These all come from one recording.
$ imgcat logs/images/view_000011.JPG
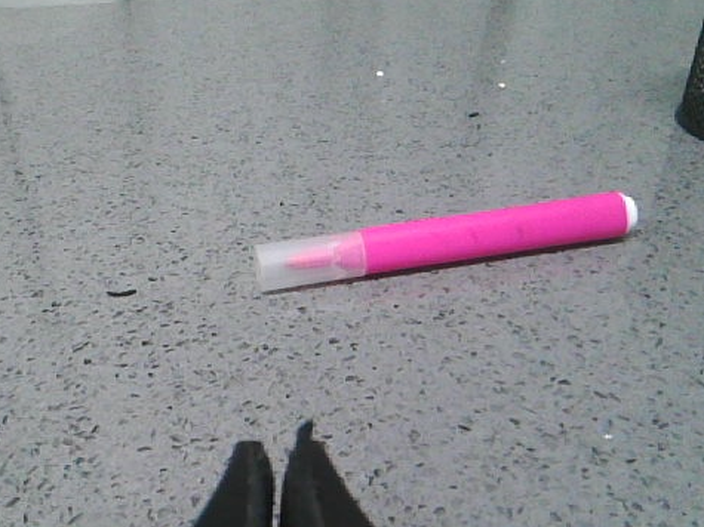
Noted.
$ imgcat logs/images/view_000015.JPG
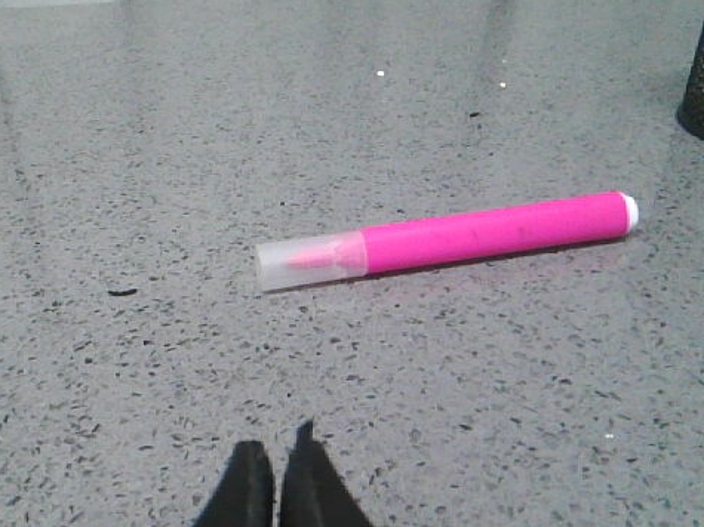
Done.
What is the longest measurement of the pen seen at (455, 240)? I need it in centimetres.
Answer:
12.9 cm
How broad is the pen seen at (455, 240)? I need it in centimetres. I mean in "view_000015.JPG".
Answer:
1.6 cm
